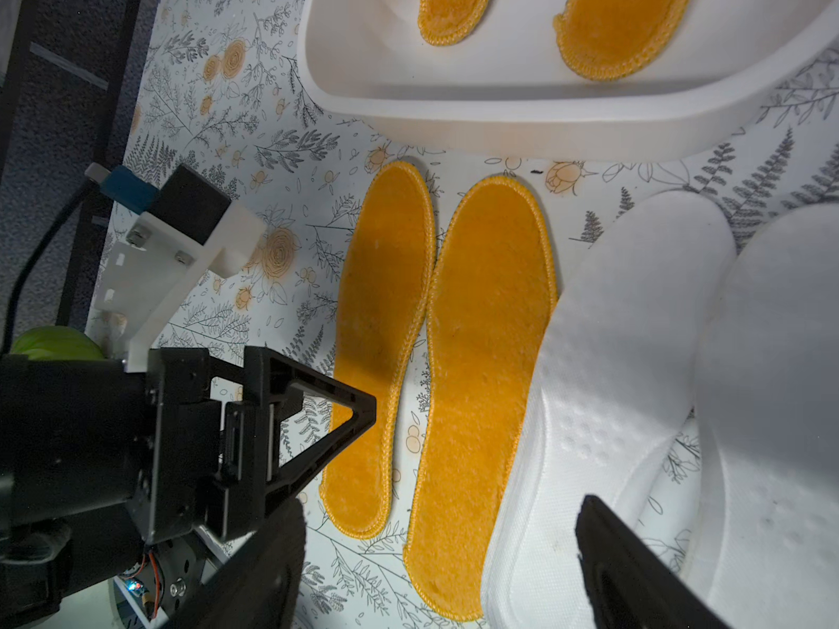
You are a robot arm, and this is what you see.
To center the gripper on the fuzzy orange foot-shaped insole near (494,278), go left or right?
right
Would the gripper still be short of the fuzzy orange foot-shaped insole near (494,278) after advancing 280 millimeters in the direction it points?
no
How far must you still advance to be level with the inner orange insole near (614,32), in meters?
around 0.169 meters
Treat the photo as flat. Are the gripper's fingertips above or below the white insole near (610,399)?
below
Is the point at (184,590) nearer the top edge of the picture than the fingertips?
no
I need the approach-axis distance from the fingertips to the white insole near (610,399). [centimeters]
around 7.7 centimeters
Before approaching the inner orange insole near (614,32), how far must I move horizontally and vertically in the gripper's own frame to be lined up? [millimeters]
92 millimeters to the right; 130 millimeters up
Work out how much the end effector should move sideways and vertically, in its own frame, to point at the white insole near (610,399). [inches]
3.3 inches to the right; 1.0 inches down
